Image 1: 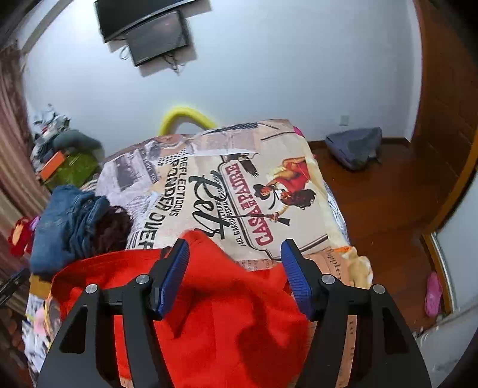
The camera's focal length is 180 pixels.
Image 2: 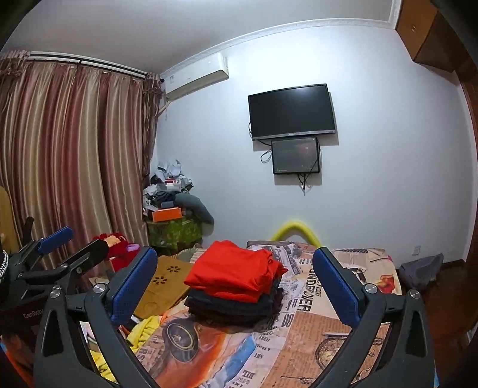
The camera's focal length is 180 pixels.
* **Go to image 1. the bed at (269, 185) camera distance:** 487 mm
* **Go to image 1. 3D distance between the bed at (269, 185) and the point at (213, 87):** 964 mm
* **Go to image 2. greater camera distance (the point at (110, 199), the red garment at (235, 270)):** the point at (110, 199)
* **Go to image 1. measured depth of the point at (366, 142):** 1002 mm
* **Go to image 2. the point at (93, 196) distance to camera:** 1371 mm
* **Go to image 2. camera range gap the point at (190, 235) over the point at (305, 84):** 516 mm
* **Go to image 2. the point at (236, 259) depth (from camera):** 536 mm
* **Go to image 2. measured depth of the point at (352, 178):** 1275 mm
